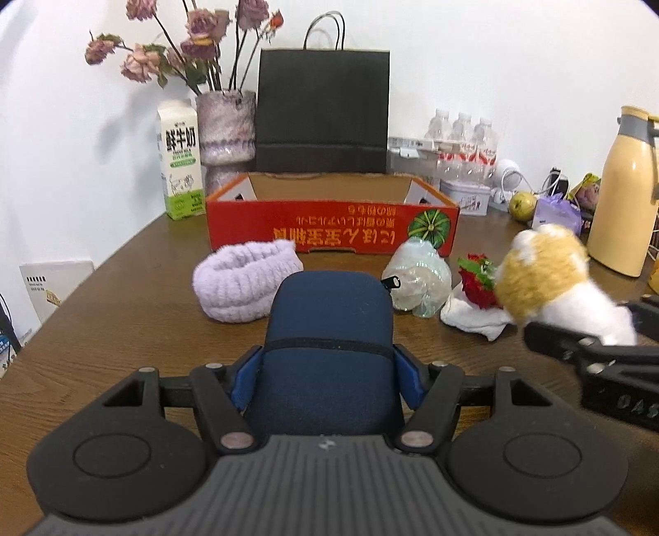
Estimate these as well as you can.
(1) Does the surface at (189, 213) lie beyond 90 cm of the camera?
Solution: no
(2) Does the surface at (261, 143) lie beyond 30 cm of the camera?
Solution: yes
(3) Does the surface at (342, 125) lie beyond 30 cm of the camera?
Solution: yes
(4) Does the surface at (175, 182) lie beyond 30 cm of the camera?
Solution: yes
